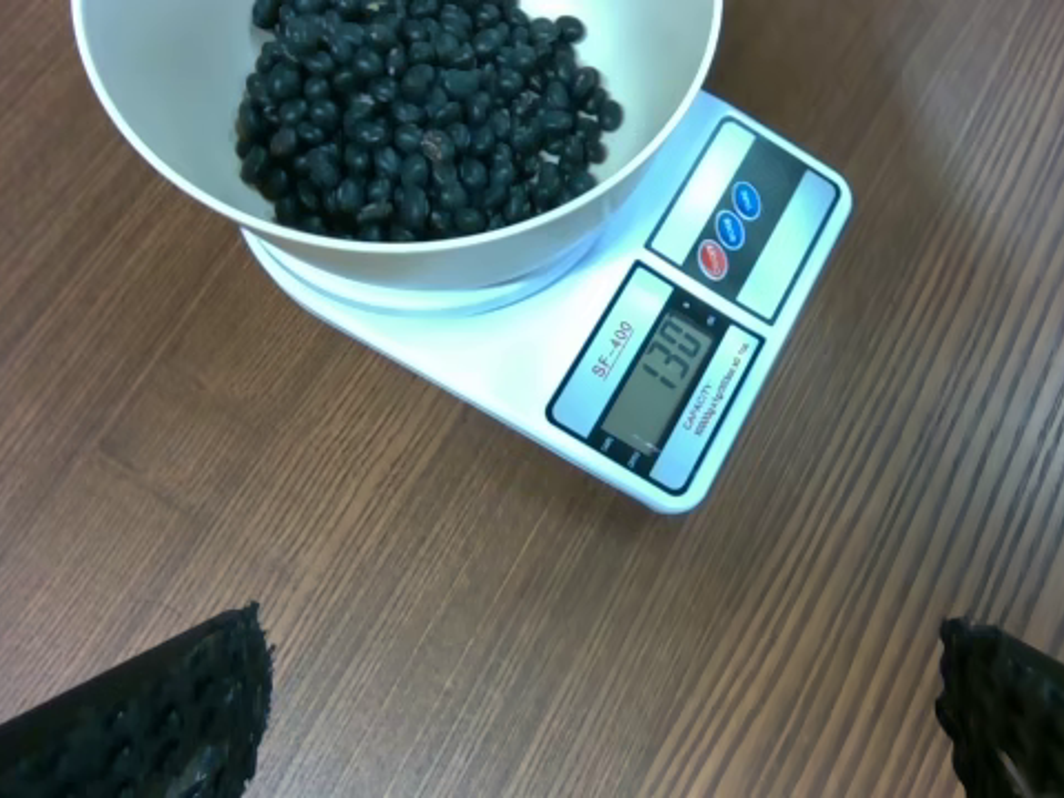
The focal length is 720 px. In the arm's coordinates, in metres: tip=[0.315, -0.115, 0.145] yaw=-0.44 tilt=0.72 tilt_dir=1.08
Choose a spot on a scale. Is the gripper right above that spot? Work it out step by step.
Scale: at (610, 353)
Where the gripper would land: (595, 617)
Offset right in the image ~ 0.004 m
Offset up in the image ~ 0.089 m
Image right, in the arm's axes = (cos(yaw), sin(yaw)) = (cos(-0.44), sin(-0.44)) = (0.905, -0.426)
Image up, in the arm's axes = (-sin(yaw), cos(yaw)) = (0.426, 0.905)
Move = offset right * image right + offset up * image up = 0.004 * (0.905, -0.426) + 0.089 * (0.426, 0.905) = (0.042, 0.079) m
Goal = tip + move = (0.315, -0.115) + (0.042, 0.079) = (0.357, -0.036) m
Distance to move = sqrt(0.042**2 + 0.079**2) = 0.089 m
Lined up (within 0.02 m)? 0.089 >= 0.02, so no
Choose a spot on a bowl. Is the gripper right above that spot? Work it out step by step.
Bowl: at (167, 47)
Where the gripper would land: (595, 617)
Offset right in the image ~ -0.126 m
Offset up in the image ~ 0.157 m
Image right, in the arm's axes = (cos(yaw), sin(yaw)) = (cos(-0.44), sin(-0.44)) = (0.905, -0.426)
Image up, in the arm's axes = (-sin(yaw), cos(yaw)) = (0.426, 0.905)
Move = offset right * image right + offset up * image up = -0.126 * (0.905, -0.426) + 0.157 * (0.426, 0.905) = (-0.047, 0.196) m
Goal = tip + move = (0.315, -0.115) + (-0.047, 0.196) = (0.268, 0.081) m
Distance to move = sqrt((-0.047)**2 + 0.196**2) = 0.202 m
Lined up (within 0.02 m)? 0.202 >= 0.02, so no
